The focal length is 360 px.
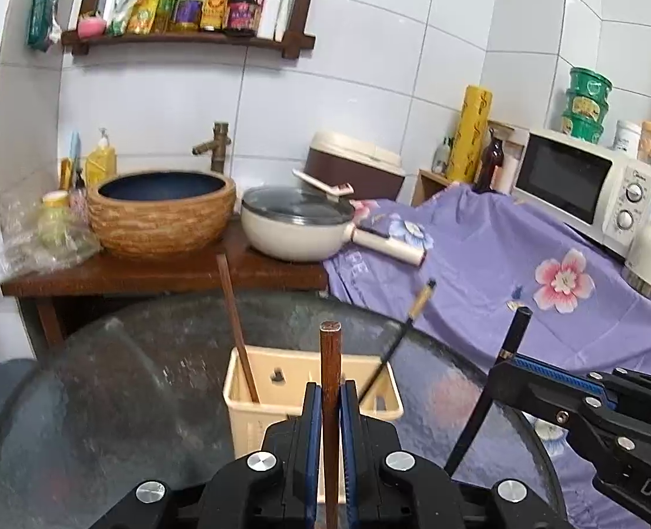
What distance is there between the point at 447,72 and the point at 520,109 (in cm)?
30.8

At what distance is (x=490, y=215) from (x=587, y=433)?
98.4 cm

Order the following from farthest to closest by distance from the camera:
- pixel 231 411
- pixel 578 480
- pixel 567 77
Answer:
pixel 567 77 → pixel 578 480 → pixel 231 411

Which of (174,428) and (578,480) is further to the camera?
(578,480)

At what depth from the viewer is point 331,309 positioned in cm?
70.7

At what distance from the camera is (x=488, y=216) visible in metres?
0.976

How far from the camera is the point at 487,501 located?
61 mm

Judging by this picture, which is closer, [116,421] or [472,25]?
[116,421]

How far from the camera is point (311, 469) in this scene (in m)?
0.075

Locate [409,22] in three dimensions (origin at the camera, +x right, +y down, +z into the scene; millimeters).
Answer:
(285, -865, 1042)

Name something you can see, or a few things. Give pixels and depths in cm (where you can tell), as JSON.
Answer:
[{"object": "lidded white pan", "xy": [295, 231], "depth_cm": 78.5}, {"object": "wooden stand", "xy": [157, 275], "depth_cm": 70.5}, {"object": "round glass tabletop", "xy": [97, 404]}, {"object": "microwave", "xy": [585, 187], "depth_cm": 75.9}, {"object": "woven basin", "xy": [163, 215], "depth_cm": 68.9}]

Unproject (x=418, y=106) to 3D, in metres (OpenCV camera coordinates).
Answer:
(0.335, -0.587, 1.206)

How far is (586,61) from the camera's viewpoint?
0.863 m

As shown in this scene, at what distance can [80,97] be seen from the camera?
832mm

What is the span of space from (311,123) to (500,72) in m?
0.750

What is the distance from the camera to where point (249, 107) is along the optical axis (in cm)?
104.3

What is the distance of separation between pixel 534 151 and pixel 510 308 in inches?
20.06

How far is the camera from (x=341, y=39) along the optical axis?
1.018 metres
